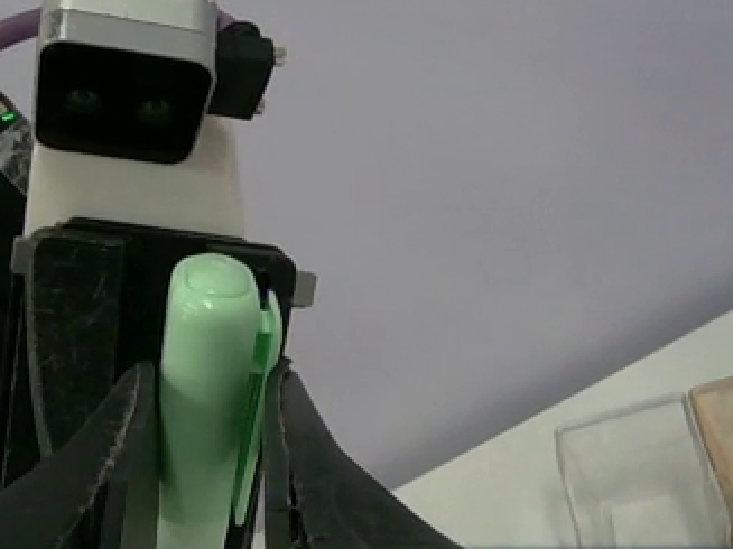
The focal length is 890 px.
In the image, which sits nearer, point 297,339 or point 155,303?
point 155,303

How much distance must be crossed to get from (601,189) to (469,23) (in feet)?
0.532

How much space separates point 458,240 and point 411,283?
0.047m

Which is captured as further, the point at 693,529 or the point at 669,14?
the point at 669,14

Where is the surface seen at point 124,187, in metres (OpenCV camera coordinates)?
(-0.060, -0.022, 0.214)

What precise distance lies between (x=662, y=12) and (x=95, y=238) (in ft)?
1.791

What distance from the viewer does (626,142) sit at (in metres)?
0.673

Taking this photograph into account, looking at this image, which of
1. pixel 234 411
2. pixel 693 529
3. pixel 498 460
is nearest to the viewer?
pixel 234 411

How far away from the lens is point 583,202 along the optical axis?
68.5 centimetres

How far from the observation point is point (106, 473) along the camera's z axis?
9.5 centimetres

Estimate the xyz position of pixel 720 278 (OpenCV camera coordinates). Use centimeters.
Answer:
(27.2, 0.4, 72.8)

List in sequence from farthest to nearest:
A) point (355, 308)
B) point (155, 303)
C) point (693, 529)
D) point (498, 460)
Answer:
1. point (355, 308)
2. point (498, 460)
3. point (693, 529)
4. point (155, 303)

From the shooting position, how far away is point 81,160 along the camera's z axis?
0.694ft

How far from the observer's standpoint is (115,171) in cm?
21.4

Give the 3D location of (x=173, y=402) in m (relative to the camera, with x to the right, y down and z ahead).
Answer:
(-0.028, 0.019, 0.126)

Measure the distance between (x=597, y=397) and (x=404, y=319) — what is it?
5.94 inches

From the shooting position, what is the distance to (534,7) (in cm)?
62.6

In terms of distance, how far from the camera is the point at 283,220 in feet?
2.132

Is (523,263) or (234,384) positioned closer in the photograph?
(234,384)

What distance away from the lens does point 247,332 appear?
13.2cm

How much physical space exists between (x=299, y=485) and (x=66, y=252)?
0.120m

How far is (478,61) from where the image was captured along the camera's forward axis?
632 millimetres

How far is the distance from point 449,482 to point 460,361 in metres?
0.115
